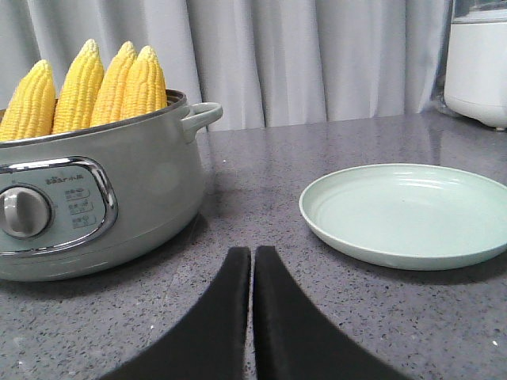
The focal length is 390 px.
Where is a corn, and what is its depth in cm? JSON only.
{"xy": [88, 88], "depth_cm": 45.7}
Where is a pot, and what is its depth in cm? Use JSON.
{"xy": [151, 181], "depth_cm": 33.9}
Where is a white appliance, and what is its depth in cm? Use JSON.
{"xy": [480, 63], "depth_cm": 60.5}
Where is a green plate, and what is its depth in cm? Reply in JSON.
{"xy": [409, 214], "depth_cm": 39.1}
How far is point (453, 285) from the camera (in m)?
0.294
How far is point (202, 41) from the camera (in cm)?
77.1
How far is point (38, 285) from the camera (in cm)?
35.2
